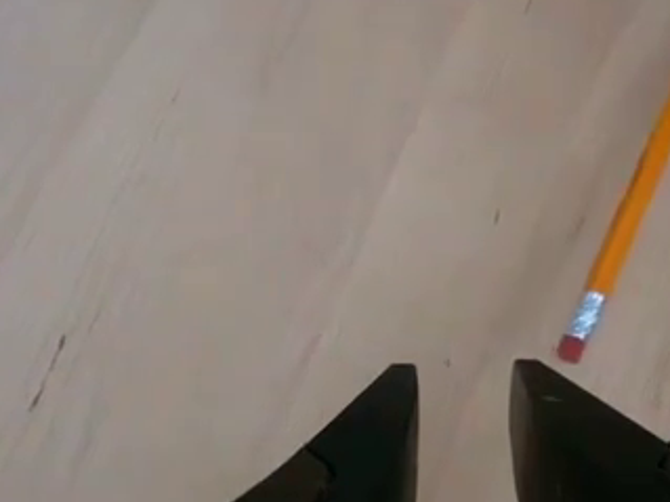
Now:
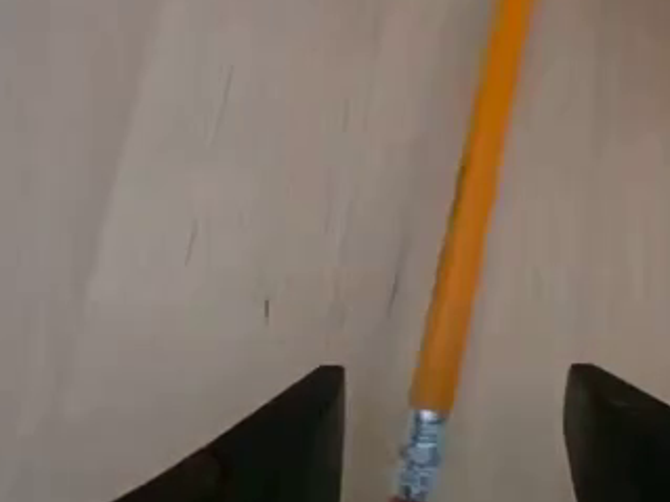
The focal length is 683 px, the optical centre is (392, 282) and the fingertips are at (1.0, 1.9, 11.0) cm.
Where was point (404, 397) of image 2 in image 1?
[582, 284]
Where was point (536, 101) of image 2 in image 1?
out of view
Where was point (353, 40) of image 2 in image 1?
[584, 61]
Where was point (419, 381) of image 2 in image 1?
[592, 276]
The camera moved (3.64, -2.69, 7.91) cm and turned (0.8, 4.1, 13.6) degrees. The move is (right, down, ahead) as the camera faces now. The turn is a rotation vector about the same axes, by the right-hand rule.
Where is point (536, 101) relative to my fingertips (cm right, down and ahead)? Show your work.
Match in image 1: out of view, so can't triangulate
Estimated depth ≈ 14.3 cm
Right of the camera = (x − centre x) × depth / focal length = (536 − 392) × 14.3 / 683 = 3.0 cm
Down from the camera = (y − centre y) × depth / focal length = (101 − 282) × 14.3 / 683 = -3.8 cm
From the fingertips = (right, down, depth) − fingertips = (3.0, -3.8, 14.3) − (1.0, 1.9, 11.0) = (2.0, -5.7, 3.3) cm
Would closing now pinch that exact spot? no
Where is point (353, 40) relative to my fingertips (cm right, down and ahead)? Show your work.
Match in image 1: (584, 61)
Lens distortion: small
Without the rotation = (584, 61) rotated by (-0.8, -4.1, -13.6) degrees = (477, 42)
Shift in x = 477 − 353 = 124 px
Pixels from centre = 477 − 392 = 85 px
Depth = (focal length × move right − pixels from centre × move ahead) / shift = (683 × 3.64 − 85 × 7.91) / 124 = (2486.12 − 672.35) / 124 = 1813.77 / 124 = 14.6 cm
Right of the camera = (x − centre x) × depth / focal length = (353 − 392) × 14.6 / 683 = -0.8 cm
Down from the camera = (y − centre y) × depth / focal length = (40 − 282) × 14.6 / 683 = -5.2 cm
From the fingertips = (right, down, depth) − fingertips = (-0.8, -5.2, 14.6) − (1.0, 1.9, 11.0) = (-1.8, -7.1, 3.6) cm
Would closing now pinch that exact spot? no
